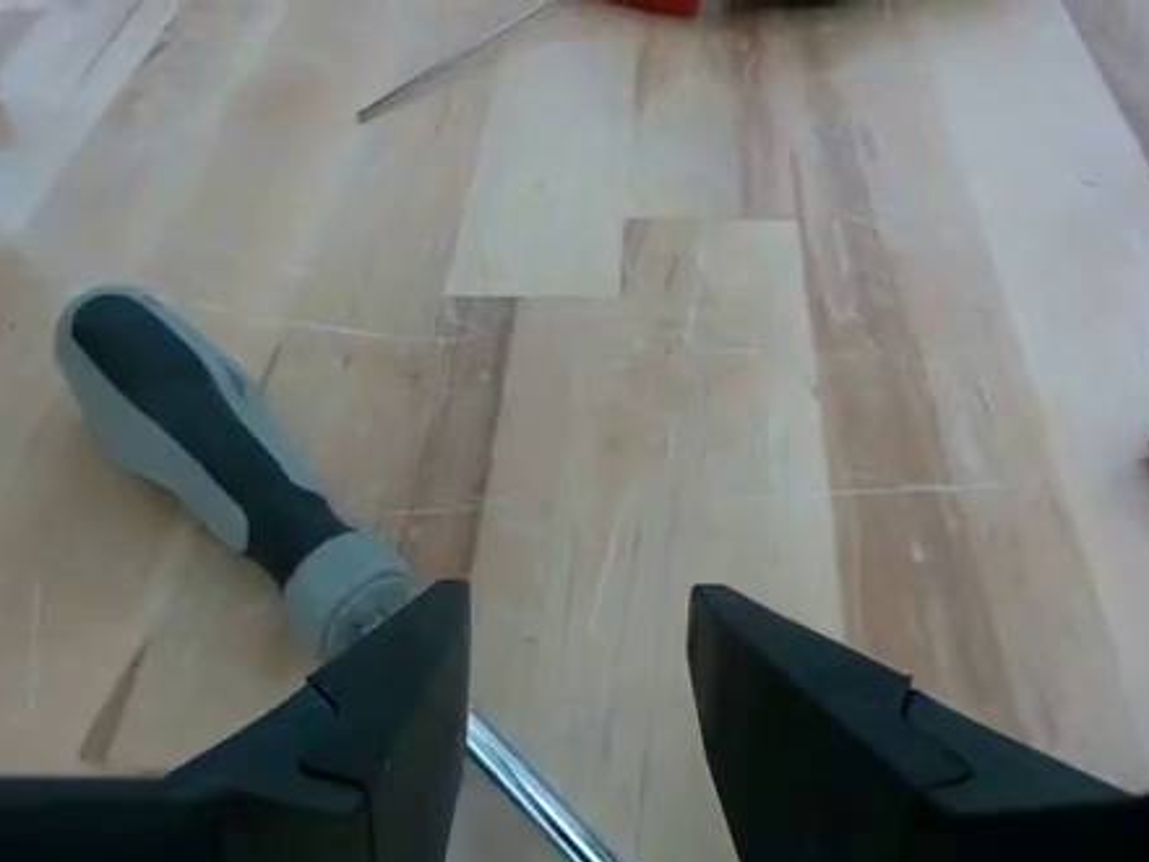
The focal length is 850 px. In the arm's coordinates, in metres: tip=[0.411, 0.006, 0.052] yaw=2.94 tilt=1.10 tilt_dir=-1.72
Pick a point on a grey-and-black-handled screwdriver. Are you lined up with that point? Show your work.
Grey-and-black-handled screwdriver: at (199, 436)
Going straight down, the gripper lands at: (593, 769)
Offset right in the picture ≈ -0.070 m
Offset up in the picture ≈ 0.055 m
Picture right, in the arm's axes = (cos(yaw), sin(yaw)) = (cos(2.94), sin(2.94)) = (-0.980, 0.200)
Picture up, in the arm's axes = (-sin(yaw), cos(yaw)) = (-0.200, -0.980)
Move = offset right × picture right + offset up × picture up = -0.070 × (-0.980, 0.200) + 0.055 × (-0.200, -0.980) = (0.058, -0.068) m
Goal = tip + move = (0.411, 0.006) + (0.058, -0.068) = (0.469, -0.062) m
Length of the move = √(0.058² + (-0.068)²) = 0.089 m
Lined up (within 0.02 m)? 0.089 ≥ 0.02, so no
